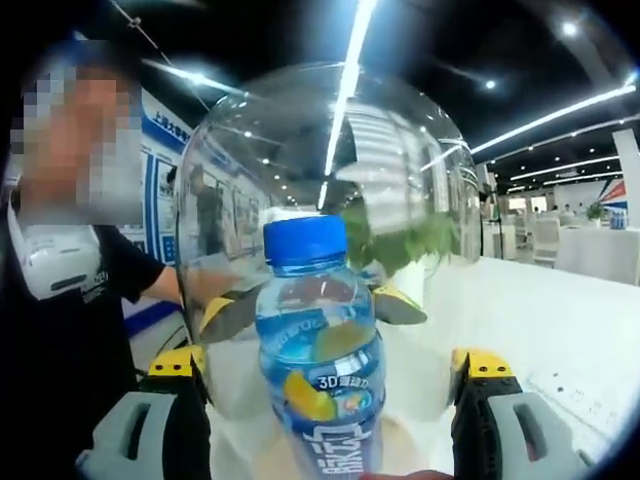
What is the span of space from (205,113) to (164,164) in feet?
3.750

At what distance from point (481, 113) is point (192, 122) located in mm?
4287

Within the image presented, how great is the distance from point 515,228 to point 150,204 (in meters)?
5.328

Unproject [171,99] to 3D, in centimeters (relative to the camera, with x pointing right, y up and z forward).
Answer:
(-176.0, 164.6, 167.9)

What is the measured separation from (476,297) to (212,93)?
313.0cm

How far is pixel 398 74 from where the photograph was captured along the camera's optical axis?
2.022m

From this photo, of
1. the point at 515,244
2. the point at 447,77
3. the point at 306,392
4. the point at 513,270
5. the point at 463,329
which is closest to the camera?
the point at 306,392

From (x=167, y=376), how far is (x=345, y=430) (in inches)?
3.36

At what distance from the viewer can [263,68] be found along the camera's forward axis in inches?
74.23

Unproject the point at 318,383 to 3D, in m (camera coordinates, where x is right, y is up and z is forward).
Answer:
(-0.001, -0.060, 0.076)

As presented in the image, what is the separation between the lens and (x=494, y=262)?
78.2 cm

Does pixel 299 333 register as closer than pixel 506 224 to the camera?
Yes

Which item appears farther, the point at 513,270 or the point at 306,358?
the point at 513,270

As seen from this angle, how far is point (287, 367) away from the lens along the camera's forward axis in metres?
0.081

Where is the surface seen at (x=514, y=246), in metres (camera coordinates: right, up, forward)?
(3.510, -0.084, 2.771)

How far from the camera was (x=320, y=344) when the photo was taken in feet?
0.268

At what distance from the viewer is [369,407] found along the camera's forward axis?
8.0cm

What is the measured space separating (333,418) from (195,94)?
305.0 cm

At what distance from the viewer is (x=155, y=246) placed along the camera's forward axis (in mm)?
1588

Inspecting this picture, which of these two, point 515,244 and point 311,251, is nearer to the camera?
point 311,251

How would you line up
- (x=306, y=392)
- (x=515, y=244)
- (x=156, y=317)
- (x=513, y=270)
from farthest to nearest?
(x=515, y=244) > (x=156, y=317) > (x=513, y=270) > (x=306, y=392)

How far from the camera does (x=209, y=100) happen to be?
2134mm

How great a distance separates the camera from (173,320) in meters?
1.598
